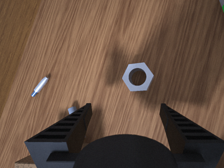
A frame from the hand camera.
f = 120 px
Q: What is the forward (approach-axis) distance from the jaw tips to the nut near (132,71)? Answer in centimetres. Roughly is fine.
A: Approx. 3 centimetres
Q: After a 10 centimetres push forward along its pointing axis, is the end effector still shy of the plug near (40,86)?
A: No
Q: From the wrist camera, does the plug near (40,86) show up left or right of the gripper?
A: Left
